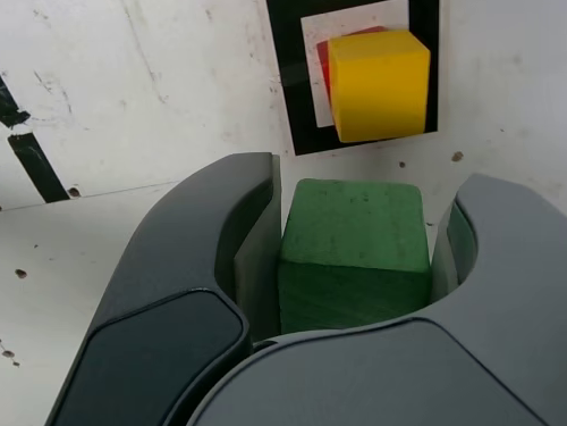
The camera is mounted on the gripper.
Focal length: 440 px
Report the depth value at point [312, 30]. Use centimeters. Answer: Point [312, 30] sits about 26.1cm away.
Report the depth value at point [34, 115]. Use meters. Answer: 0.283m or so.
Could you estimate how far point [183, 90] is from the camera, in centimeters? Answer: That's 27.9cm.
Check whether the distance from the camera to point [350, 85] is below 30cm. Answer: Yes.
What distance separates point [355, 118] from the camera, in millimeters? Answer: About 218mm.
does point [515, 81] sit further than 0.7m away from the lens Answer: No.
